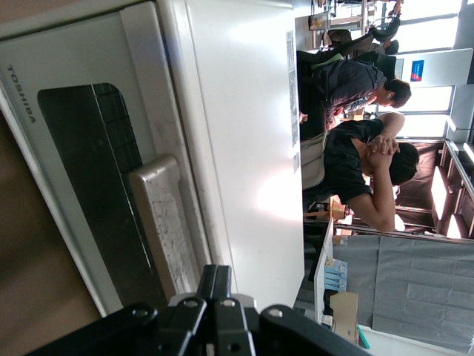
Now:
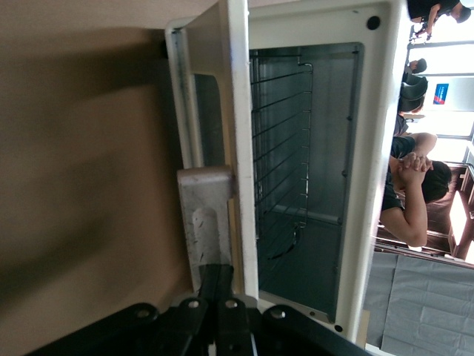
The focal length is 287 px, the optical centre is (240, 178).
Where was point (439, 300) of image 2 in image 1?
[423, 275]
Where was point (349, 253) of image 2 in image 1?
hidden
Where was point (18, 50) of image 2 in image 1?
out of view
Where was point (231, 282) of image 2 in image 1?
on the gripper
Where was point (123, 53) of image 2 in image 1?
out of view
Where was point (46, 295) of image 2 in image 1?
out of view
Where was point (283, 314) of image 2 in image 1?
on the gripper
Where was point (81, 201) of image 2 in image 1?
out of view
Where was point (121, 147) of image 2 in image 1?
out of view
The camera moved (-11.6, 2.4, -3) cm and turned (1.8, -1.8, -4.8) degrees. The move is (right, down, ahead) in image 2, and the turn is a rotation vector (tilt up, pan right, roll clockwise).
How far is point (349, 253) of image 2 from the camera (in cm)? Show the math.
In image 1: hidden, so can't triangulate
Depth by eye: about 22.7 cm
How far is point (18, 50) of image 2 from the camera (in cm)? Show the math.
In image 1: out of view, so can't triangulate
Depth by eye: about 17.4 cm
